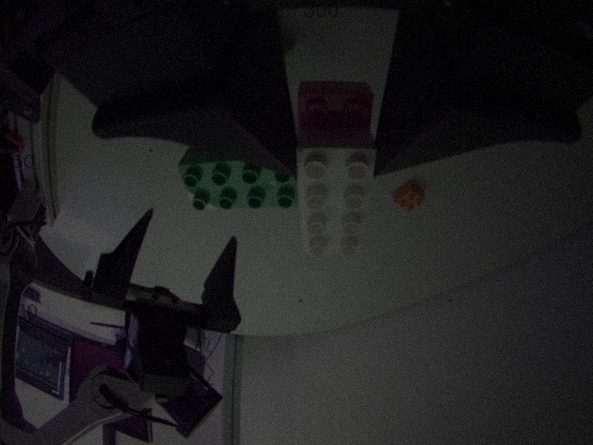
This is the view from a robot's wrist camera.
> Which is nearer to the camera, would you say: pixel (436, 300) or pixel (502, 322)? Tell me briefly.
Should be pixel (502, 322).
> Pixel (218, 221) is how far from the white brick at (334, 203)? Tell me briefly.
13.5 inches or so.
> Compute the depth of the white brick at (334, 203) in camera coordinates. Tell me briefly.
4.8 inches or so.
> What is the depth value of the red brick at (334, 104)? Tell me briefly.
Depth: 4.3 inches.
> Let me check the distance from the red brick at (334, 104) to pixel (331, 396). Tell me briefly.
About 37.0 inches apart.
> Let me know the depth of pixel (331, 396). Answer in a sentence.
I'd estimate 31.7 inches.
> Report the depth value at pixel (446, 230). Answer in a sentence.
It's 16.8 inches away.
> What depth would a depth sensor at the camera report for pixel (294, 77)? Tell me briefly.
9.5 inches, roughly.
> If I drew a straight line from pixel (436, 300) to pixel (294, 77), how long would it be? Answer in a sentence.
It comes to 26.2 inches.
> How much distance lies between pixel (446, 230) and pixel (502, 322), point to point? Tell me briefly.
Roughly 12.3 inches.
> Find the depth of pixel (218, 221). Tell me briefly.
Around 17.1 inches.
